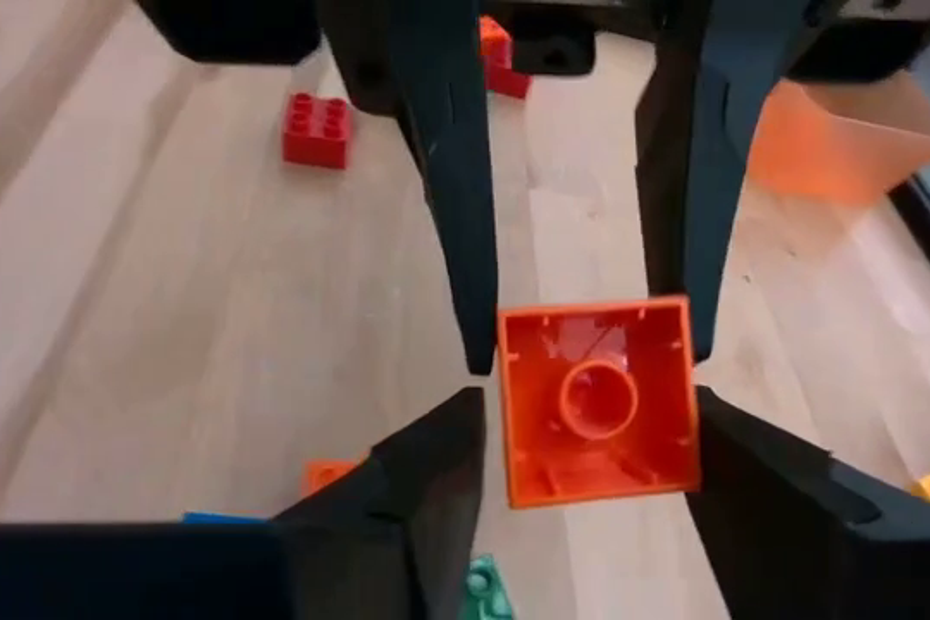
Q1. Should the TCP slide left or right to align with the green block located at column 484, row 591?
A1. left

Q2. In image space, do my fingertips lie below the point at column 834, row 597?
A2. no

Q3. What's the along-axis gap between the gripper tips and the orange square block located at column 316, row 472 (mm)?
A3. around 58 millimetres

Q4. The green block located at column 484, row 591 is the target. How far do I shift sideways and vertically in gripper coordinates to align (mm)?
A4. 24 millimetres left, 90 millimetres down

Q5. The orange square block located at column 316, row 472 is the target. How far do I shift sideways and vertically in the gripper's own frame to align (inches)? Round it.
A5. 3 inches left, 2 inches down

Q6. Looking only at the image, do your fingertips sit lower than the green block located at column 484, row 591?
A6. no

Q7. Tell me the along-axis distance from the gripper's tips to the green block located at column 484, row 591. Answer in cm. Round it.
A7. around 4 centimetres

